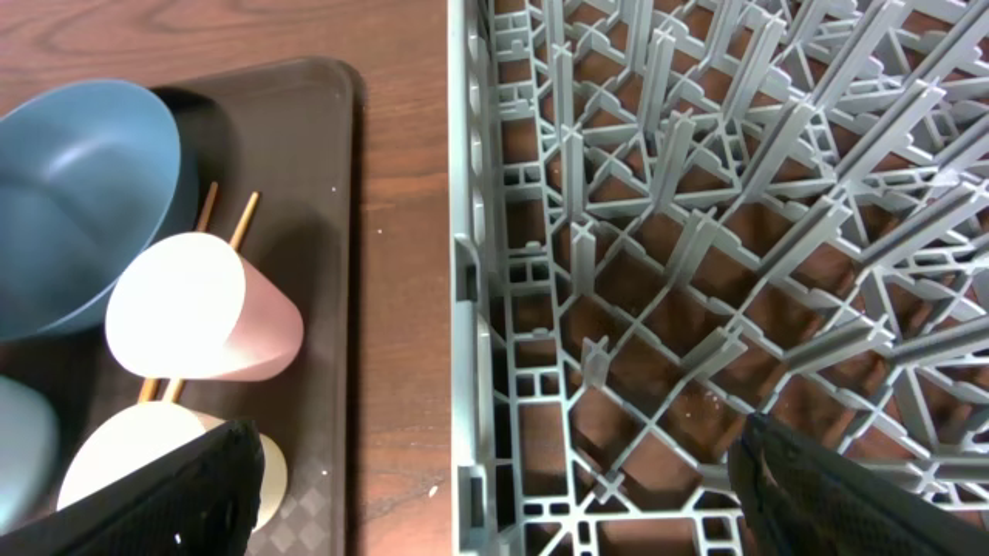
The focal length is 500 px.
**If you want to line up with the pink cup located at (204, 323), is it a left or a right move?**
left

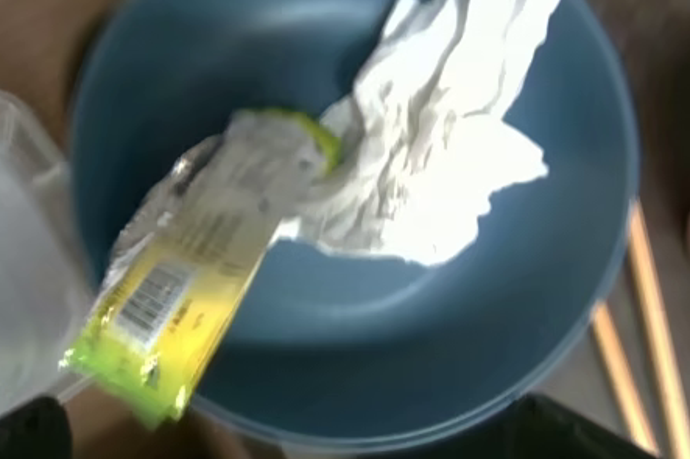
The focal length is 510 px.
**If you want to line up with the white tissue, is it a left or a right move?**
right

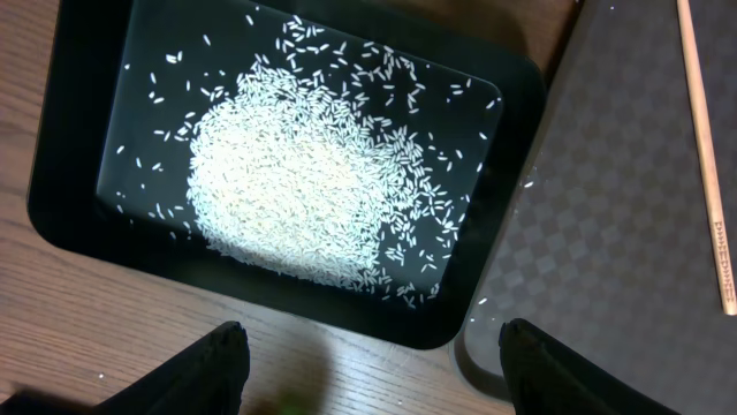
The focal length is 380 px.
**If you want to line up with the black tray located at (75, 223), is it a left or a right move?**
left

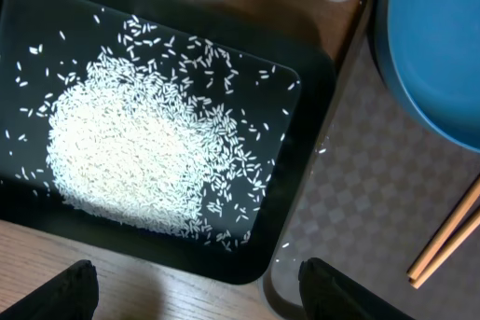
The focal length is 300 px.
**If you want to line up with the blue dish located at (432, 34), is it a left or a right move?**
right

